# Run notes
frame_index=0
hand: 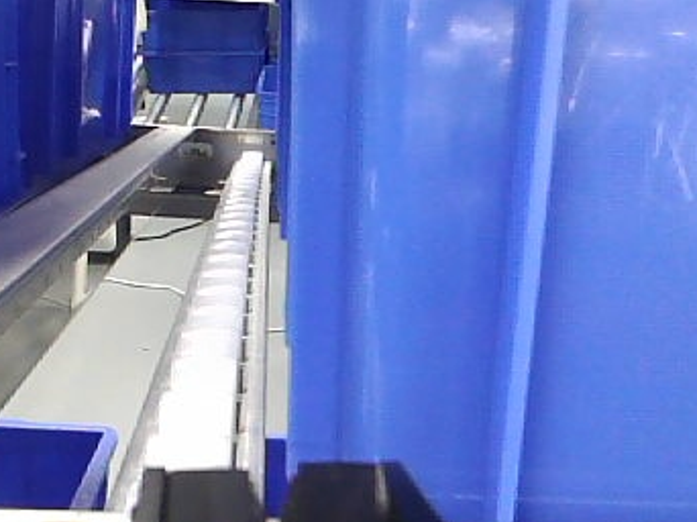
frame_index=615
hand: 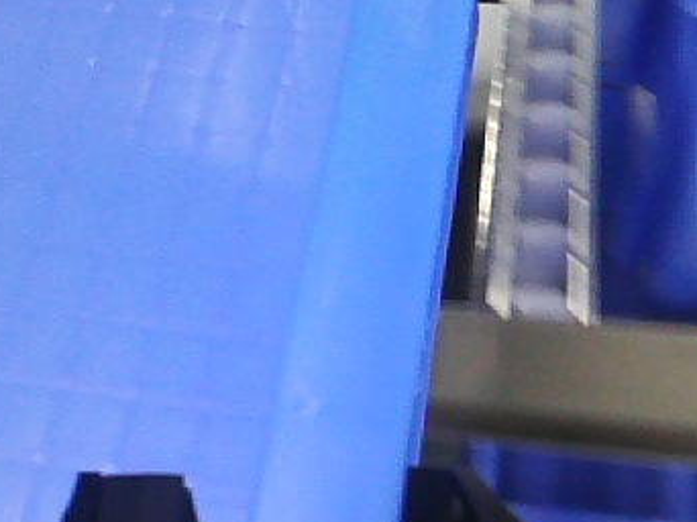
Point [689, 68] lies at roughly 30.8 cm from the camera.
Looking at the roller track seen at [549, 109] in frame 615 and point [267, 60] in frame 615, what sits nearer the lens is point [267, 60] in frame 615.
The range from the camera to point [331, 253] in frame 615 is 10.7 cm.
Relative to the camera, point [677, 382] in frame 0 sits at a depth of 20.3 cm.
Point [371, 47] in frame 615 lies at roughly 11.9 cm from the camera.
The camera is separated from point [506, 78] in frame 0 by 18.6 cm.
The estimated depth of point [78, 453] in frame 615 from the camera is 26.8 cm.
